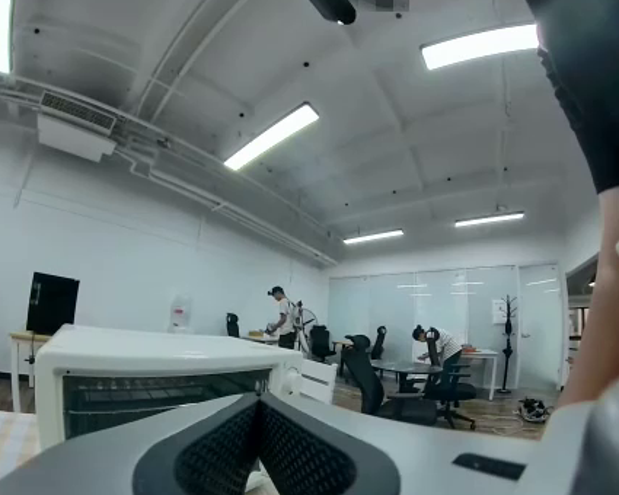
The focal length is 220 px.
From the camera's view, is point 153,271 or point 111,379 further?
point 153,271

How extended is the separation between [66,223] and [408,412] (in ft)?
13.360

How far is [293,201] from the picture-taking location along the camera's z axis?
15.442ft

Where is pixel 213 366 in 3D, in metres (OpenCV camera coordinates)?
(-0.125, 0.161, 0.249)

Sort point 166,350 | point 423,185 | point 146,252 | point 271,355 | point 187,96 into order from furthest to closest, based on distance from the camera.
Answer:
point 423,185, point 146,252, point 187,96, point 271,355, point 166,350

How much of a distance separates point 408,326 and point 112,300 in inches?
210.38

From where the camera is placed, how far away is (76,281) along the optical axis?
1133 millimetres

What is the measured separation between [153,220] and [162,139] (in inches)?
50.58

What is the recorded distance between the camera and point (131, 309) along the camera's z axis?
2177 millimetres

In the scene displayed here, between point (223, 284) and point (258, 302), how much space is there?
838mm

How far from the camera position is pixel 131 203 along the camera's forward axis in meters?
2.440

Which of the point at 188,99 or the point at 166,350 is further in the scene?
the point at 188,99

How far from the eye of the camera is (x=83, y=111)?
1.392 metres

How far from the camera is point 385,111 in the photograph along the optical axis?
107.73 inches

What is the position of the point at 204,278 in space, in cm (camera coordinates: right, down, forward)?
(-164.3, 47.2, 317.3)

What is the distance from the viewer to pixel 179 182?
251.1 centimetres

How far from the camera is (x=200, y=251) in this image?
3209 mm

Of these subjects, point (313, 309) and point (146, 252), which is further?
point (313, 309)

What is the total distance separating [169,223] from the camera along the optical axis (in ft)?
9.430

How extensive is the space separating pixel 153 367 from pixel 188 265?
3.257 m

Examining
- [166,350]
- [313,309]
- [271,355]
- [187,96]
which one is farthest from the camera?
[313,309]

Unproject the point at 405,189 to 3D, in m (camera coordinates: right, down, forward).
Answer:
(1.891, -1.138, 4.357)

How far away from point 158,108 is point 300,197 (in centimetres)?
311.7
